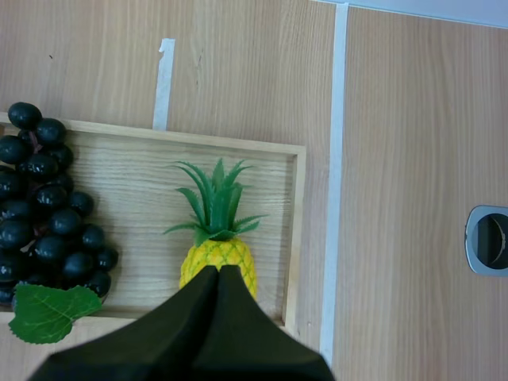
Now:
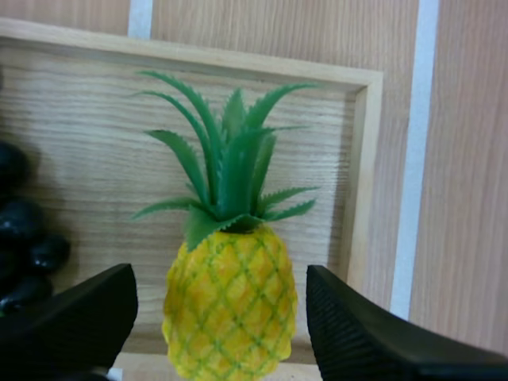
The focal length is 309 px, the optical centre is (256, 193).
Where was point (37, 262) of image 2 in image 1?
[101, 263]
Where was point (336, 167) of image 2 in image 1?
[283, 202]
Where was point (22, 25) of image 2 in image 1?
[96, 125]
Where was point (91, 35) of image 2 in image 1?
[135, 129]
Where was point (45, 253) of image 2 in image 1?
[105, 258]
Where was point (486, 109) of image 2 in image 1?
[377, 163]
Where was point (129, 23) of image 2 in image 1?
[154, 117]
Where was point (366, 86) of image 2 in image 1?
[296, 155]
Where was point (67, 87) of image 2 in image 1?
[116, 157]
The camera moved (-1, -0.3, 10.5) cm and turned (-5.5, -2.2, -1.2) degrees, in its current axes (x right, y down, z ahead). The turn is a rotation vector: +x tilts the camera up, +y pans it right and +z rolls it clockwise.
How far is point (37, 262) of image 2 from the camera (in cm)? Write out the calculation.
Same point in image 1: (101, 263)
Lens distortion: small
Without the rotation = (101, 263) rotated by (5.5, 2.2, 1.2) degrees = (117, 228)
Disparity in x = 117 - 37 = 80 px
Pixels from centre = 117 - 256 = -139 px
Depth = (focal length · move right - pixels from centre · move ahead) / disparity = (309 · (-1) - (-139) · 10.5) / 80 = (-309 - (-1459.5)) / 80 = 1150.5 / 80 = 14.4 cm
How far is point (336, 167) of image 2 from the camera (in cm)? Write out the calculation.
Same point in image 1: (283, 202)
Lens distortion: small
Without the rotation = (283, 202) rotated by (5.5, 2.2, 1.2) degrees = (295, 173)
Disparity in x = 295 - 336 = -41 px
Pixels from centre = 295 - 256 = 39 px
Depth = (focal length · move right - pixels from centre · move ahead) / disparity = (309 · (-1) - 39 · 10.5) / (-41) = (-309 - 409.5) / (-41) = -718.5 / (-41) = 17.5 cm
